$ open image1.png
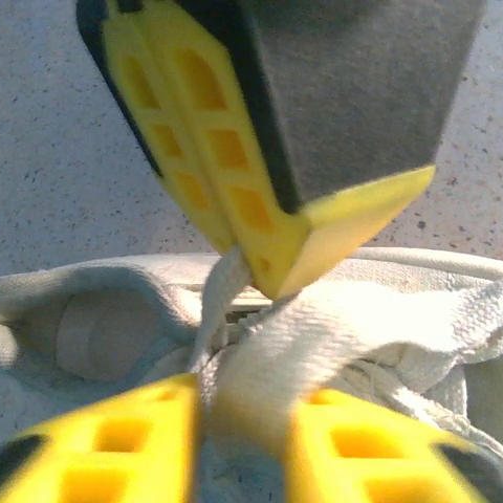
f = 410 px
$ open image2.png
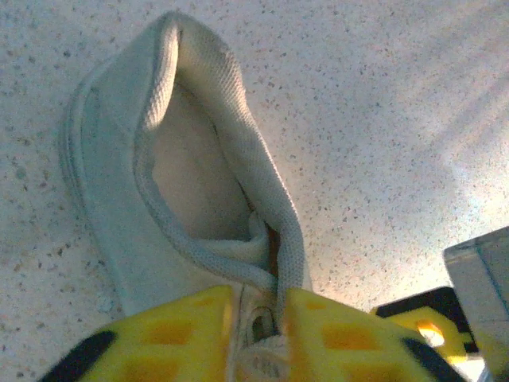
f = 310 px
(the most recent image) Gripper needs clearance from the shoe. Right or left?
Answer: Right
